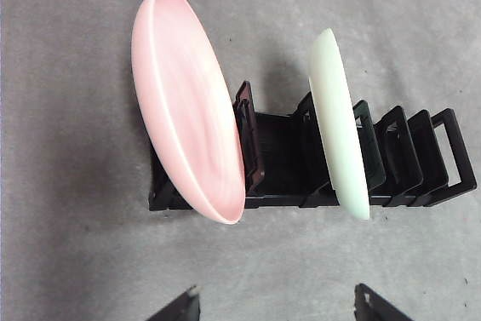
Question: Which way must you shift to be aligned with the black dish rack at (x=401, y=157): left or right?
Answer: right

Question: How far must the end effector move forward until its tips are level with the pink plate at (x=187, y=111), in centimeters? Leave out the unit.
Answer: 25.2

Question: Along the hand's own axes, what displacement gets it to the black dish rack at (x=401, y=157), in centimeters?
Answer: 16.2 to the right, 5.1 down and 39.8 forward

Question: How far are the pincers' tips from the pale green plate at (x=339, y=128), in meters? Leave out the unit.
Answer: 0.236

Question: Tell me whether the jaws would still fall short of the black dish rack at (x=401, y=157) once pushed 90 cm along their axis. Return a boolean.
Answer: false

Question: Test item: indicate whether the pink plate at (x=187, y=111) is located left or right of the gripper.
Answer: left

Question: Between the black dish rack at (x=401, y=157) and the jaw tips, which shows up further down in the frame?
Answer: the jaw tips

